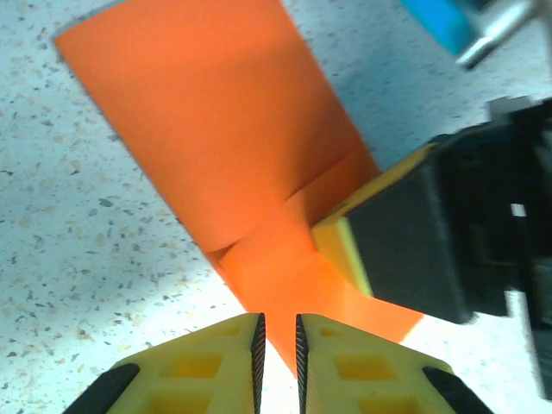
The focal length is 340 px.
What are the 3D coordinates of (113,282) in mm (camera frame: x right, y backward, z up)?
(-65, -134, -30)

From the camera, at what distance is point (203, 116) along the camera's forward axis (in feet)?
0.482

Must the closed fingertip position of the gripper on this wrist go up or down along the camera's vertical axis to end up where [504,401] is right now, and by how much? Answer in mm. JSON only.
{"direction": "down", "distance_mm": 86}

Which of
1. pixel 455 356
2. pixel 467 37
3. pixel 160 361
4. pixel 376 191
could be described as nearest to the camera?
pixel 160 361

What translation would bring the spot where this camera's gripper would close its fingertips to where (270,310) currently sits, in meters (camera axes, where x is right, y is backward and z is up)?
(-0.004, -0.062, -0.014)

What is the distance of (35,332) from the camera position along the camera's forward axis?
0.408ft

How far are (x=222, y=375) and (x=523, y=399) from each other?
24.2 centimetres

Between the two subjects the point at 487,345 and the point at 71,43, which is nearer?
the point at 71,43

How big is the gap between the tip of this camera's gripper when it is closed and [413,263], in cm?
5.4

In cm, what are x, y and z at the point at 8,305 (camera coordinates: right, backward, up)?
(-9.8, -12.2, -3.6)

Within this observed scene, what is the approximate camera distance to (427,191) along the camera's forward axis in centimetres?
10.5

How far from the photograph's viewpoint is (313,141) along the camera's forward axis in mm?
165

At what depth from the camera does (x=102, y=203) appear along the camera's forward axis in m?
0.133

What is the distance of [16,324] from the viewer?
12.2cm

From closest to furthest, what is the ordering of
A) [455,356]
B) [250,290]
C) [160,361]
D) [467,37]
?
[160,361]
[467,37]
[250,290]
[455,356]

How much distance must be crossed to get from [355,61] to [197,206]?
4.36 inches

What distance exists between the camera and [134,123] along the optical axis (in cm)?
13.7

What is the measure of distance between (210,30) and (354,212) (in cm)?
10.3

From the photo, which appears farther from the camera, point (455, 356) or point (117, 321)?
point (455, 356)

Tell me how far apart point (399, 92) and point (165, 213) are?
13.9cm

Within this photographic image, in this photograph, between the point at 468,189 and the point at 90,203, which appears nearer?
the point at 468,189

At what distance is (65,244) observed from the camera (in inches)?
5.05

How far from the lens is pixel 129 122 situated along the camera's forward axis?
0.137m

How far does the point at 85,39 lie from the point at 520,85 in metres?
0.251

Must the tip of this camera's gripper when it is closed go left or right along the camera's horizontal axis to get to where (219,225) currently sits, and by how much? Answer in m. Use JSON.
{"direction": "left", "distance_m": 0.026}

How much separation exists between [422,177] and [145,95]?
11.2 cm

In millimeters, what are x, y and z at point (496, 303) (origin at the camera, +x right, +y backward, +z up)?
(74, -111, -32)
